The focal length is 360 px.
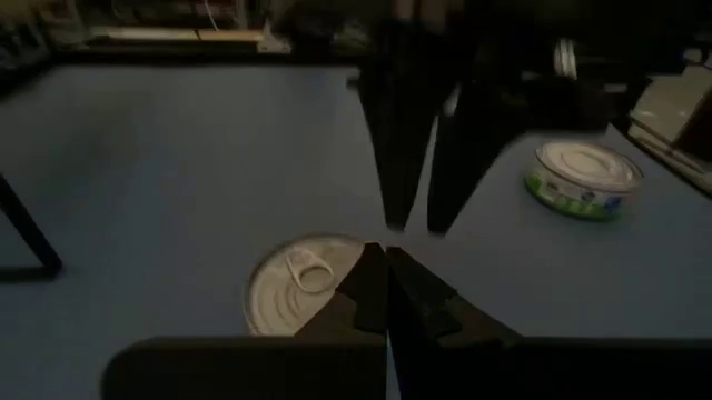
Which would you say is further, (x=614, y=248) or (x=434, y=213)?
(x=614, y=248)

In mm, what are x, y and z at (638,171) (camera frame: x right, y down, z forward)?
(233, -26, 297)

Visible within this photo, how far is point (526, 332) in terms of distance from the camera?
0.213 meters

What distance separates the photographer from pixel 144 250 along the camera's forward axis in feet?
0.814

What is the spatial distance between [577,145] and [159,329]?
0.360 meters

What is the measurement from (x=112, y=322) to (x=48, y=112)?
0.328 m

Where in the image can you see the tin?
[292, 285]

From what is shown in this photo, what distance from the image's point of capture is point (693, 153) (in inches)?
85.76

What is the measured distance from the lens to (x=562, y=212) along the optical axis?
300 millimetres

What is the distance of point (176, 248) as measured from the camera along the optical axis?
0.251 m

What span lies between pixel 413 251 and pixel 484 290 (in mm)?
54

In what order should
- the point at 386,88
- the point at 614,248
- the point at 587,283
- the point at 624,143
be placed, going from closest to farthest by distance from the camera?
the point at 386,88 < the point at 587,283 < the point at 614,248 < the point at 624,143

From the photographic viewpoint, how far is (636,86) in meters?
0.623

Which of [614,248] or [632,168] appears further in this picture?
[632,168]

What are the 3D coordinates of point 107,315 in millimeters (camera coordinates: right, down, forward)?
(-147, 66, 209)

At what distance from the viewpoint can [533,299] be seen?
23.2 centimetres

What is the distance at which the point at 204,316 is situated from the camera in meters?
0.212
